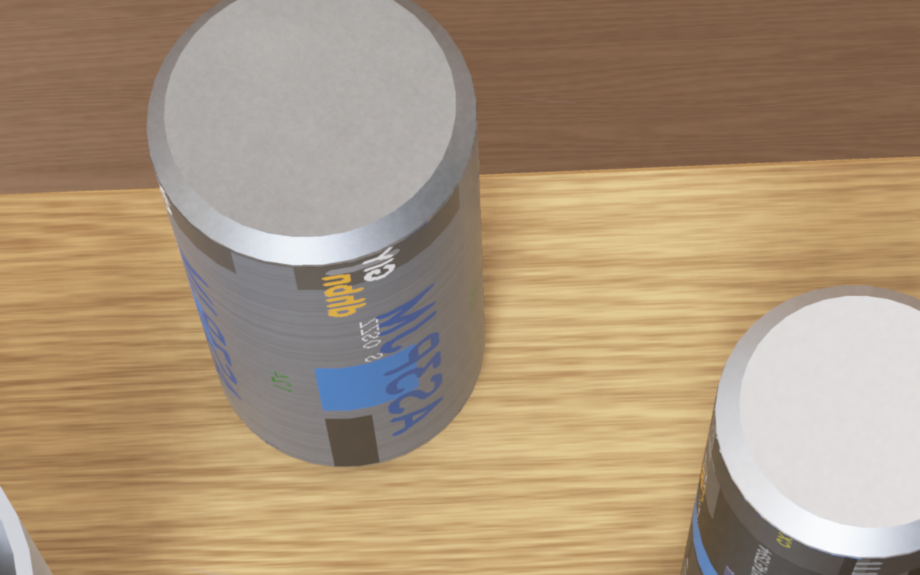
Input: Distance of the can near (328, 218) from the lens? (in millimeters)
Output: 458 millimetres.
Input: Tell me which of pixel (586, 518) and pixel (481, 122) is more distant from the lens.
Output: Pixel (481, 122).
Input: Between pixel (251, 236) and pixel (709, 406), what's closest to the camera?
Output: Pixel (251, 236).
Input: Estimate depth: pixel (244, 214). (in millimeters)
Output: 459 millimetres.
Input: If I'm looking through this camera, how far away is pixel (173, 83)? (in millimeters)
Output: 472 millimetres.
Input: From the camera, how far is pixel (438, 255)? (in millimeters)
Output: 481 millimetres.
